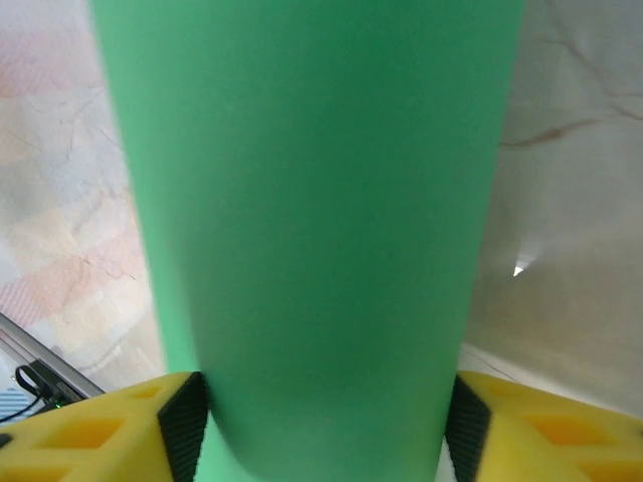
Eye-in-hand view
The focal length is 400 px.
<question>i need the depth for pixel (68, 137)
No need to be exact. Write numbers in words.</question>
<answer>Eighteen centimetres</answer>
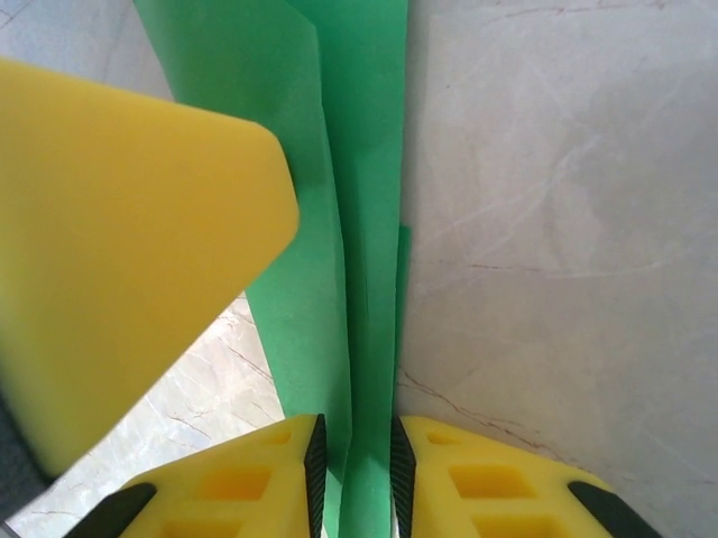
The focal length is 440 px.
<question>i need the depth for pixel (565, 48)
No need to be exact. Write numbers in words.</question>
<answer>Six centimetres</answer>
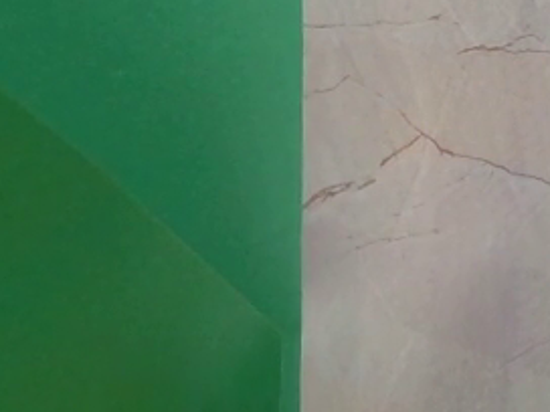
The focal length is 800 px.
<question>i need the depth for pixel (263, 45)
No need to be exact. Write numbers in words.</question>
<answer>Ten centimetres</answer>
